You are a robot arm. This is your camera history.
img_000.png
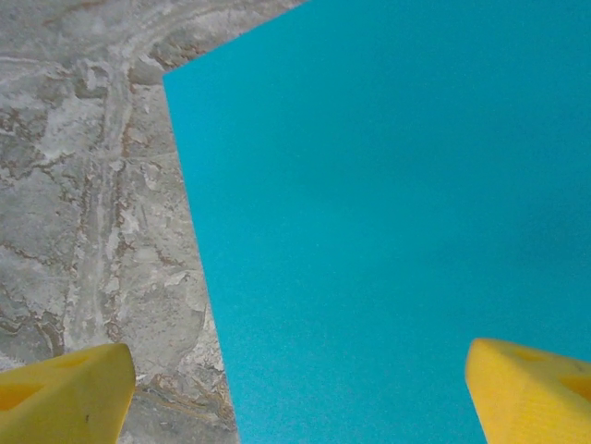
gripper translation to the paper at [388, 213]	Right: 3cm; up: 2cm; forward: 5cm
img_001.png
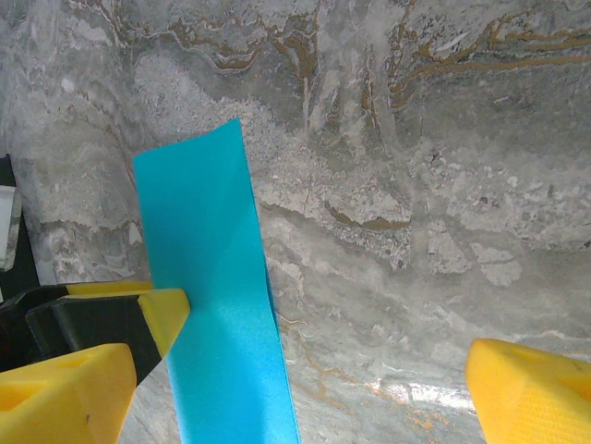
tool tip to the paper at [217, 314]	14cm
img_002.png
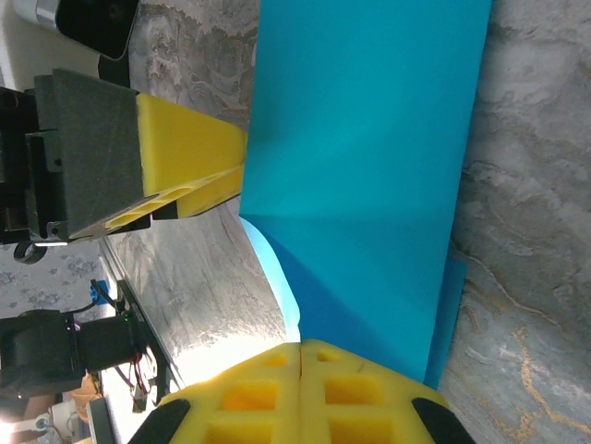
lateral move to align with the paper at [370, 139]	Right: 2cm
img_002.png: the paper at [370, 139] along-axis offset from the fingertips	5cm
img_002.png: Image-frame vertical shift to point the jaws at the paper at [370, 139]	Up
